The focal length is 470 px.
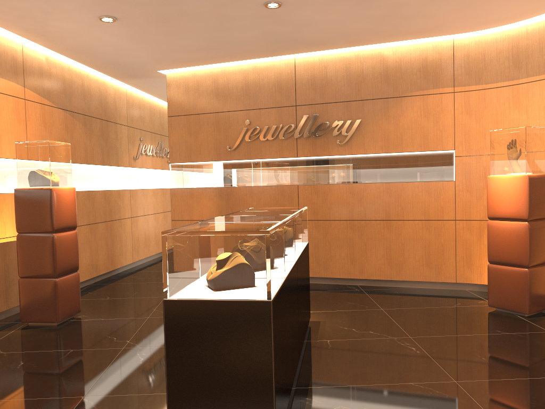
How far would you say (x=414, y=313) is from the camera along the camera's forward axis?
17.1 feet

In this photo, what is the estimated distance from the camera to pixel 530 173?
4.94 m

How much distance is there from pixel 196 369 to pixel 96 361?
186 cm

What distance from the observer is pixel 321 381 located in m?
3.50

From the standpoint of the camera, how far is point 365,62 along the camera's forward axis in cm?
650

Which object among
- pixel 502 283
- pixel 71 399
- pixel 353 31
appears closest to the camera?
pixel 71 399

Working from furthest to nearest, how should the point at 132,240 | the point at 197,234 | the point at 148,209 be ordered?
1. the point at 148,209
2. the point at 132,240
3. the point at 197,234

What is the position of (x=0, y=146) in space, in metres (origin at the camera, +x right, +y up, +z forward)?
(-3.11, 0.67, 5.39)

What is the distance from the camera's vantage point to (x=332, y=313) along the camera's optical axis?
529 centimetres

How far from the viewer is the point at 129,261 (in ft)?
28.0

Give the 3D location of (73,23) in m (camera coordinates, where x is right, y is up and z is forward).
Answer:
(-2.22, 2.01, 5.25)

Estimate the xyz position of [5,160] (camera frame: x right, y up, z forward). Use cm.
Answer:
(-310, 52, 547)

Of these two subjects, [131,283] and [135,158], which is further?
[135,158]

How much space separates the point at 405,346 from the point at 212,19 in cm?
393

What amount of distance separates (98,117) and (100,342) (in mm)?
4248

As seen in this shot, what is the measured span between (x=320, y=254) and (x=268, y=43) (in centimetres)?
300

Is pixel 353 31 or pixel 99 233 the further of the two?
pixel 99 233

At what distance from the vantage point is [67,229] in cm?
529

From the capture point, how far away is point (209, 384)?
257cm

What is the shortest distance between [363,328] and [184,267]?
2716 millimetres

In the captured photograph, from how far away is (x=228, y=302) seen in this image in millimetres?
2531

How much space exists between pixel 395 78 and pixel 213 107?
2.74 m

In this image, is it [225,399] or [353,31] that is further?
[353,31]
